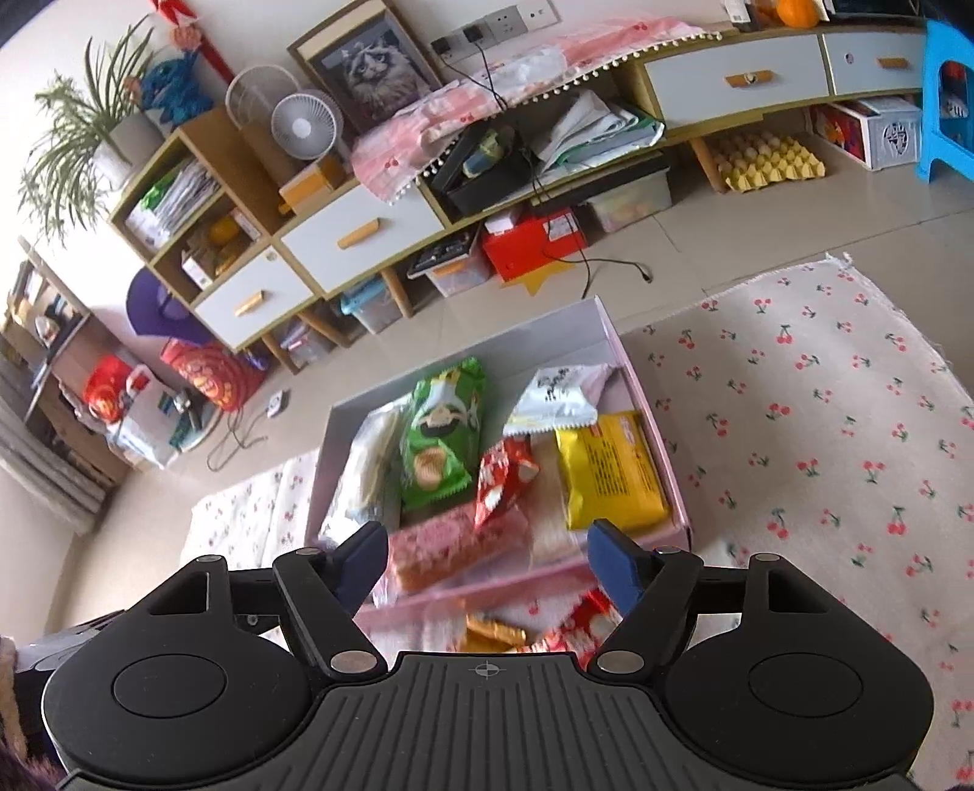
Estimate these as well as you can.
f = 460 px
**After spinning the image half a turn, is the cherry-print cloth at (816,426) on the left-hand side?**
yes

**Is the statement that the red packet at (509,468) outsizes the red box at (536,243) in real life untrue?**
yes

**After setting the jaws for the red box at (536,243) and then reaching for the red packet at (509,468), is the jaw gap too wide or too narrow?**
too wide

